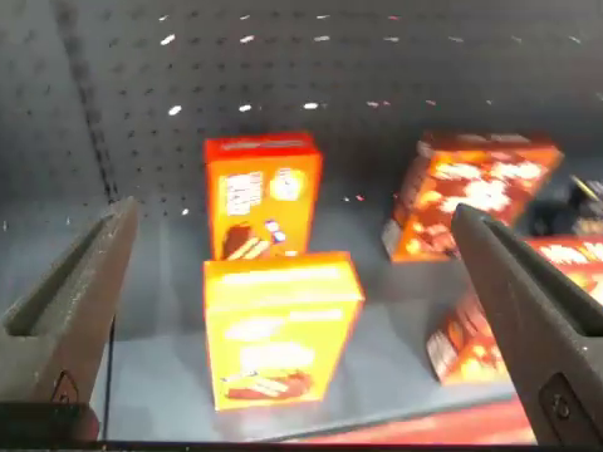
In this photo, of the spot at (111, 64) and the spot at (303, 89), the one closer to the camera is the spot at (111, 64).
In this photo, of the spot at (547, 160) and the spot at (388, 250), the one closer to the camera is the spot at (547, 160).
The spot at (405, 247) appears at a camera distance of 0.552 metres.
The camera is separated from the spot at (172, 215) by 0.521 metres.
Going straight from the spot at (586, 200) to the spot at (405, 247) covers 0.260 metres.
In this image, the depth of the spot at (586, 200) is roughly 0.585 metres.
